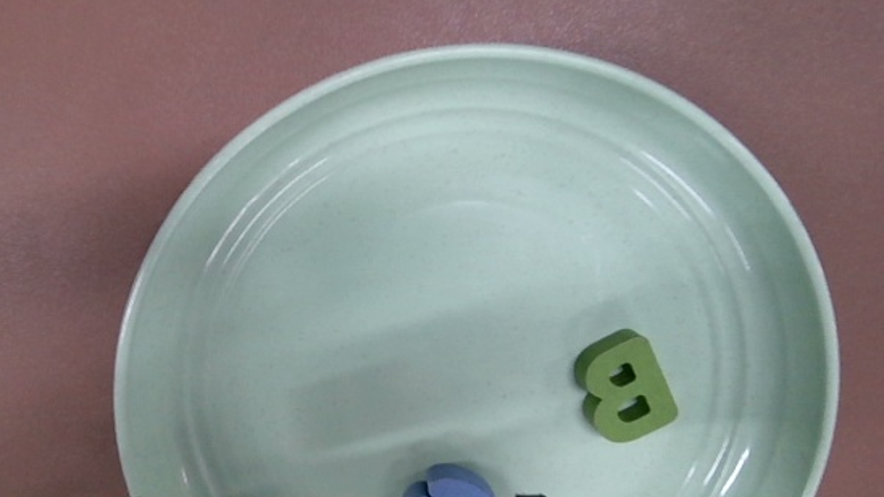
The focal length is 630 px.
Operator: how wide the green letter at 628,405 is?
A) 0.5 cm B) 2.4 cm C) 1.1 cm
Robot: B)
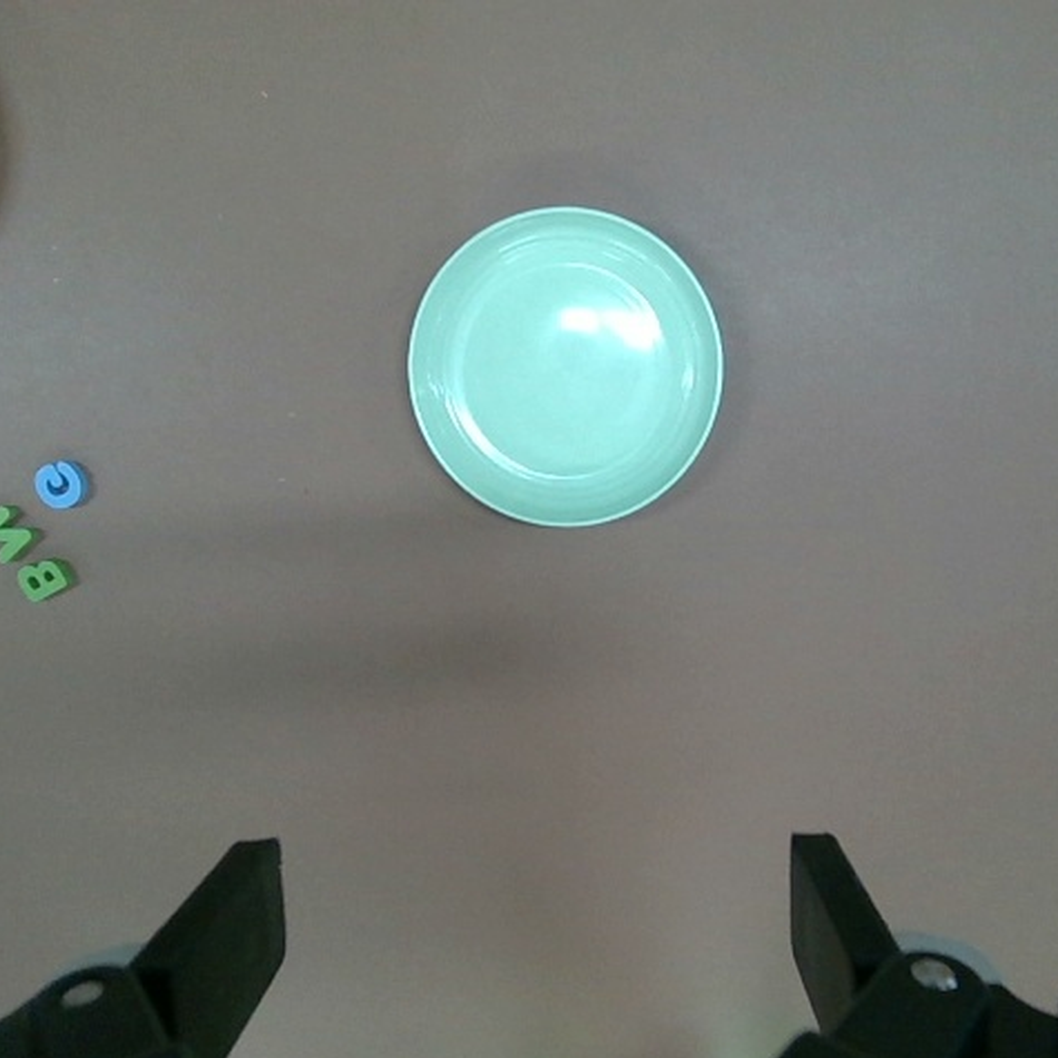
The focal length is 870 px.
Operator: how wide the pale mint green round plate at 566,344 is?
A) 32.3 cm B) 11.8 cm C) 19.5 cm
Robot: C)
